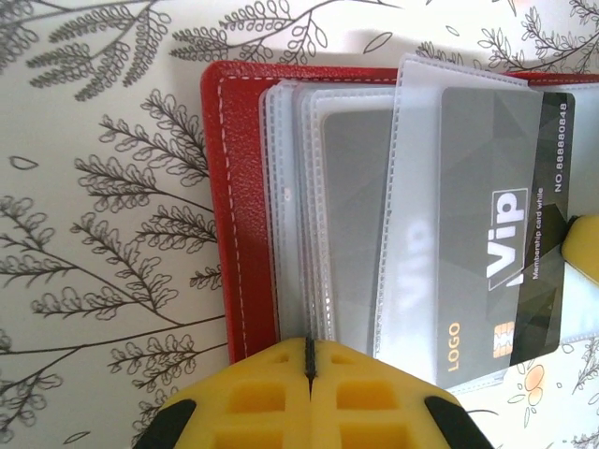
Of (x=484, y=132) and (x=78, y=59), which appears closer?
(x=78, y=59)

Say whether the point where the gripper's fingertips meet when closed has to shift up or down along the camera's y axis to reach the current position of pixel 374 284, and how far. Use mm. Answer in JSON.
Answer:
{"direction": "up", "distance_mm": 19}

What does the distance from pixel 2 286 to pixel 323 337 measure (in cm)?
6.9

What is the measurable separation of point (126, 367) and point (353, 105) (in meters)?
0.079

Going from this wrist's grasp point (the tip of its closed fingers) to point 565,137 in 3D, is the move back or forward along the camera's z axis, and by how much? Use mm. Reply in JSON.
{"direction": "forward", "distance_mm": 17}

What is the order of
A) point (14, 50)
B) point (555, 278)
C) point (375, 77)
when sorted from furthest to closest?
point (555, 278)
point (375, 77)
point (14, 50)

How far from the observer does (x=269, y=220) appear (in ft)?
0.275

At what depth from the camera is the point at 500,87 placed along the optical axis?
0.321 ft

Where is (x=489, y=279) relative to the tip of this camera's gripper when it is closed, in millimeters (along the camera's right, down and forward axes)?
(53, -18, 13)

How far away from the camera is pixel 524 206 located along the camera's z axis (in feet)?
0.355

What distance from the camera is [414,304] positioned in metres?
0.098

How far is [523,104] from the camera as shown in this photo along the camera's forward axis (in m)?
0.102

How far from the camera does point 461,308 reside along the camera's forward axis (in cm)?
10.5

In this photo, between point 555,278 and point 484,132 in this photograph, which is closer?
point 484,132

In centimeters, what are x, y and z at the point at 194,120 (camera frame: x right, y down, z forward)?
(-2.4, -2.4, 8.2)

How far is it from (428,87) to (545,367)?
142 mm

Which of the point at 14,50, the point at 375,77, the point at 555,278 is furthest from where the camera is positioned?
the point at 555,278

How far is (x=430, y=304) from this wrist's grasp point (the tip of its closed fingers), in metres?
0.036

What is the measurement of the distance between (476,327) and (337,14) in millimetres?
96

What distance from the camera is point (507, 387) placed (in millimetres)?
149

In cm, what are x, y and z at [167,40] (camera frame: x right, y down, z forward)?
(-2.9, -3.9, 7.7)

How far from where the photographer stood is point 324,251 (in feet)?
0.281

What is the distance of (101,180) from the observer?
2.97 inches

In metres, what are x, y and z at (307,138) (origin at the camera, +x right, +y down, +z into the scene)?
(0.001, -0.019, 0.079)

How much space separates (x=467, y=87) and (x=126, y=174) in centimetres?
8.5

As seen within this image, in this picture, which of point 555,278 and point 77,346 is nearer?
point 77,346

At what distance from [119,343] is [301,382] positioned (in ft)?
0.142
